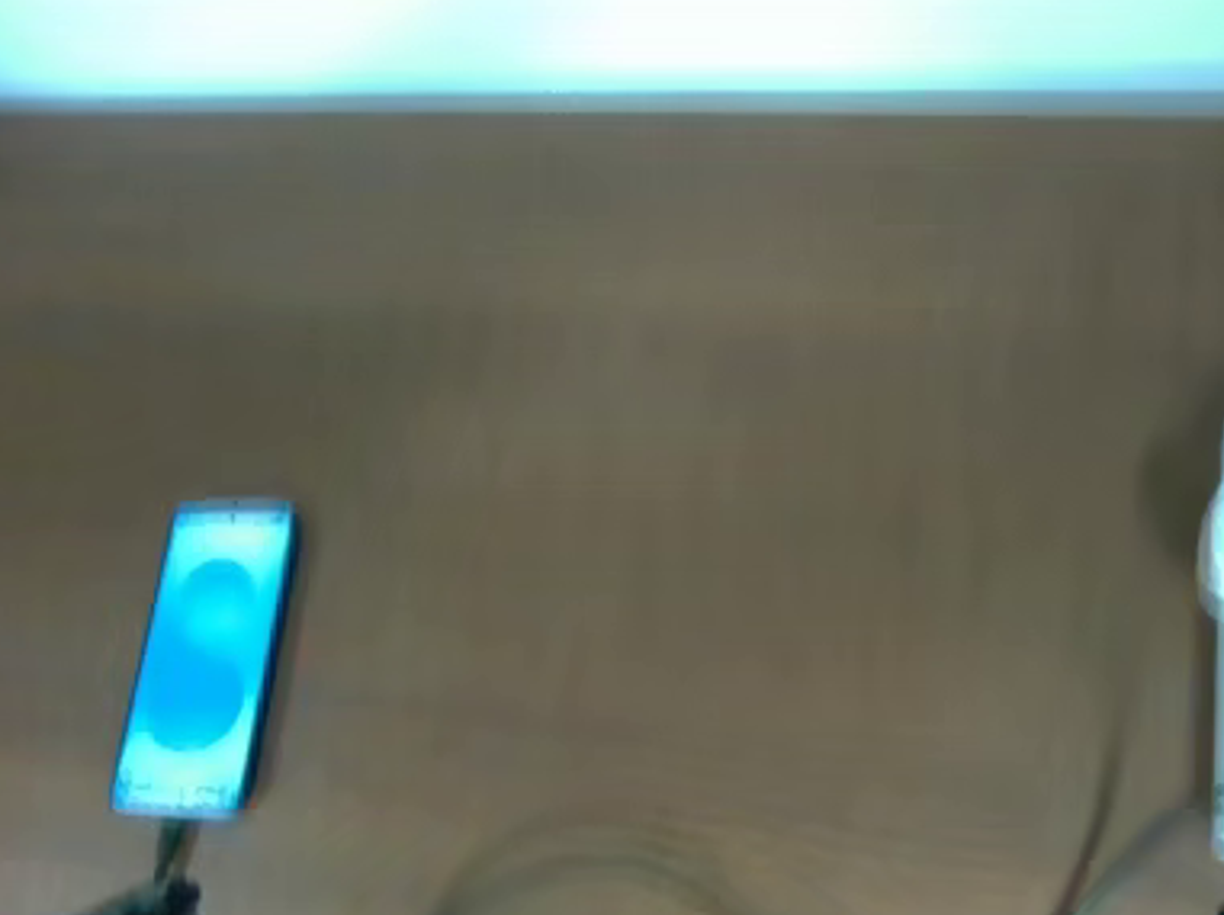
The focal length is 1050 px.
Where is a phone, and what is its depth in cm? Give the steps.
Location: (216, 618)
Edge pixels: (177, 818), (236, 503)
Apparent size = √((236 - 177)² + (818 - 503)²) = 320 px
Physical size ≈ 16.7 cm
Depth = focal length × physical size / apparent size = 1050 × 16.7 / 320 = 54.8 cm
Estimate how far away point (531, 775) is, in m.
0.499
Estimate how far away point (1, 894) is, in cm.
52.0
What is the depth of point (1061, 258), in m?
0.548
